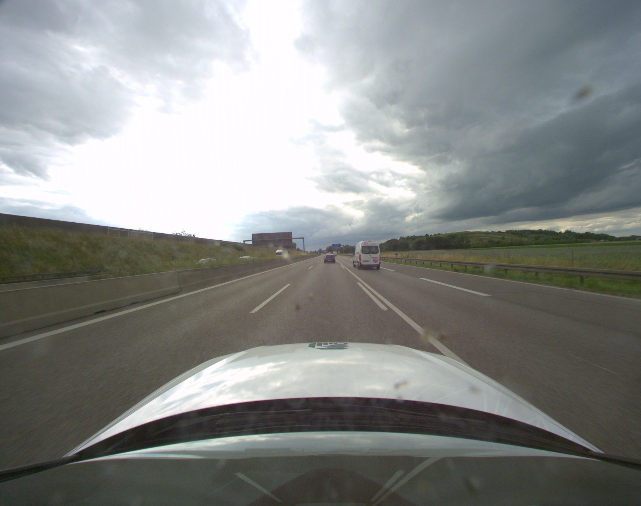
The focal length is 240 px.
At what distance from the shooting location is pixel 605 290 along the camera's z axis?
8.29m

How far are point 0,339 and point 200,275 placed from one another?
7.50 meters

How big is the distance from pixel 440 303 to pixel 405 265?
20187mm

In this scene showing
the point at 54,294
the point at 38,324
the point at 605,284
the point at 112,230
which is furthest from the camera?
the point at 112,230

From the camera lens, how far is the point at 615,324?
472 cm

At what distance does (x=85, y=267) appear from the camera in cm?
2998

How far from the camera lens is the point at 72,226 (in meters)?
36.2

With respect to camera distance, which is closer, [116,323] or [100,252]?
[116,323]

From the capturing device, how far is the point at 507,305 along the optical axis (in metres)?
6.43

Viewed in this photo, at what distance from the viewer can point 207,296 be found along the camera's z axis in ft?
29.6

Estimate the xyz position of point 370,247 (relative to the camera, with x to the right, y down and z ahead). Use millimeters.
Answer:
(3887, -382, 20696)

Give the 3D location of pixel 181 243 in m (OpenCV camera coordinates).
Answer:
(-36.12, -1.87, 60.23)

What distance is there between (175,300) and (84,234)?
1747 inches

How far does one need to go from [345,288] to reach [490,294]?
5296mm

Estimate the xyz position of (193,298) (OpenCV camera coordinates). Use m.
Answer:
(-4.76, 1.66, 8.69)

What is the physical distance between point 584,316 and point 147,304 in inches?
461

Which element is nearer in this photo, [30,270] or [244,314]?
[244,314]

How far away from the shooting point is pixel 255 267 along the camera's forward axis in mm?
20983

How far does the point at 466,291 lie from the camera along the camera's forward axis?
8948mm

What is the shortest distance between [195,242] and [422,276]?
2762 inches

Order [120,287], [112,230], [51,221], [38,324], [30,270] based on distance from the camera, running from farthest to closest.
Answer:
[112,230], [51,221], [30,270], [120,287], [38,324]

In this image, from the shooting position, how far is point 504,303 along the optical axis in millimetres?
6765

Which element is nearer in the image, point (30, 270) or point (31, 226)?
point (30, 270)
